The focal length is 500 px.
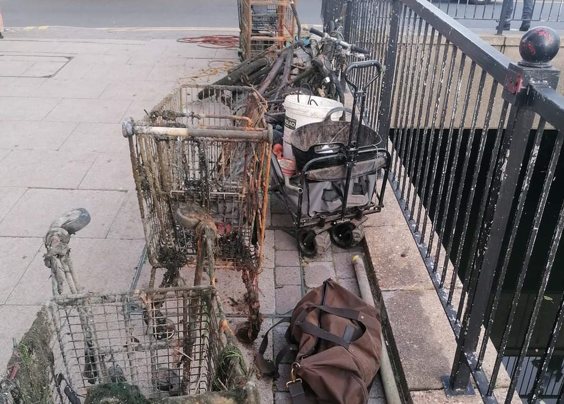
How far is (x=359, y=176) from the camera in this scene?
360 centimetres

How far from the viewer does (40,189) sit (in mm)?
4539

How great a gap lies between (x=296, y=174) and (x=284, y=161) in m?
0.24

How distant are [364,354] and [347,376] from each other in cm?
18

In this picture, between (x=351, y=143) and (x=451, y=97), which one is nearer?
(x=351, y=143)

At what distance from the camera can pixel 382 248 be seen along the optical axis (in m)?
3.76

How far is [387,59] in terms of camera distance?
12.9 ft

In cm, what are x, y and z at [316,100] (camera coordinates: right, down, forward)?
(30, -90, 445)

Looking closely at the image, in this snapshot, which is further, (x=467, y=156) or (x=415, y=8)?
(x=415, y=8)

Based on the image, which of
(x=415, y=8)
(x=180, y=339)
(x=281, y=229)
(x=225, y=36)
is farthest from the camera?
(x=225, y=36)

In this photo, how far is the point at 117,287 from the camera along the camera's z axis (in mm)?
3426

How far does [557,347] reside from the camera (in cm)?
550

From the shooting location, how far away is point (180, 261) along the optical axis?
2904mm

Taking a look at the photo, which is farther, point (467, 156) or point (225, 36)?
point (225, 36)

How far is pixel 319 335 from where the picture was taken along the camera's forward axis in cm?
266

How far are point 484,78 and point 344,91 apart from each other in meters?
3.75

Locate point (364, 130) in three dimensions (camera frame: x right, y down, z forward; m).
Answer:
(0.64, -0.55, 3.88)

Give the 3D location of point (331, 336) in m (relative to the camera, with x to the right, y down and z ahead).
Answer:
(0.26, 0.71, 2.66)

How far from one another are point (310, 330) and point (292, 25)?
627 centimetres

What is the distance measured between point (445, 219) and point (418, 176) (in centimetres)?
58

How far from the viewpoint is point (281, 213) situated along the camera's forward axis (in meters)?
4.46

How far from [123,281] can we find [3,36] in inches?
328

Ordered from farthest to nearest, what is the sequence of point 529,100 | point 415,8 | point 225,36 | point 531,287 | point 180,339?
1. point 225,36
2. point 531,287
3. point 415,8
4. point 180,339
5. point 529,100
